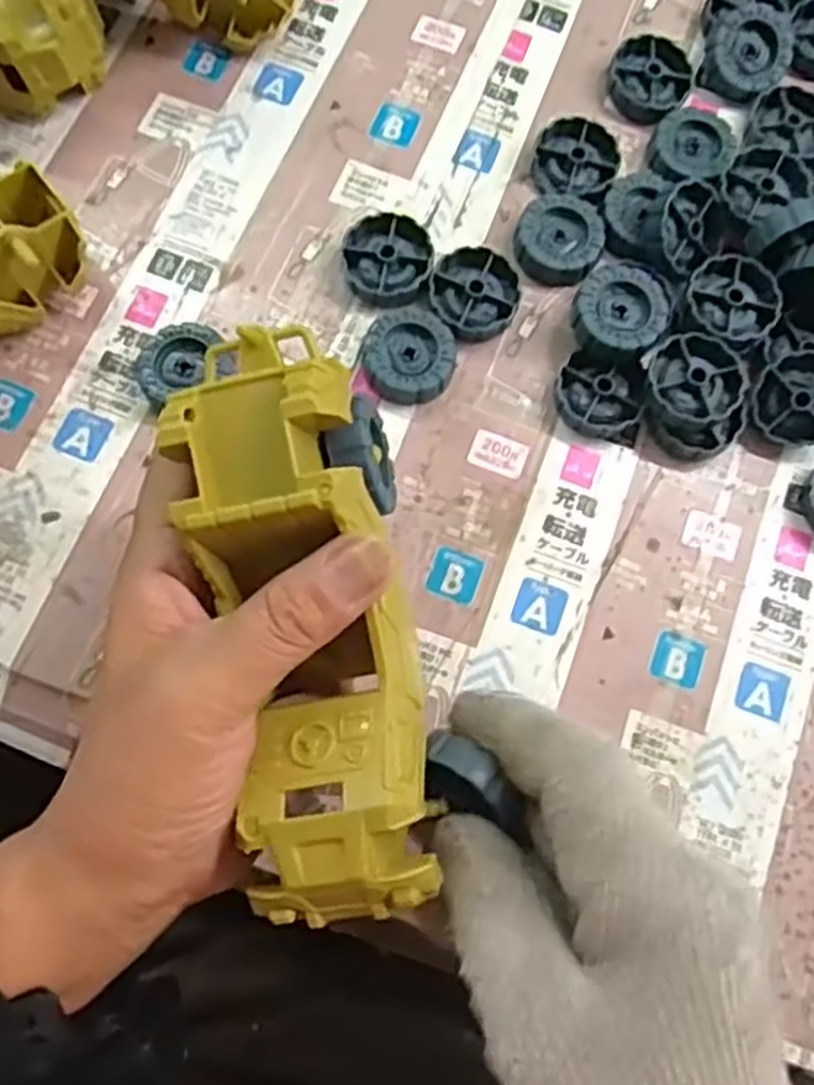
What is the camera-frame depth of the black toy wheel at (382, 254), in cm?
37.7
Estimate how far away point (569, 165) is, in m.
0.384
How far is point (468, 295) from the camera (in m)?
0.368
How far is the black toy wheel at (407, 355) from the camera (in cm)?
36.7
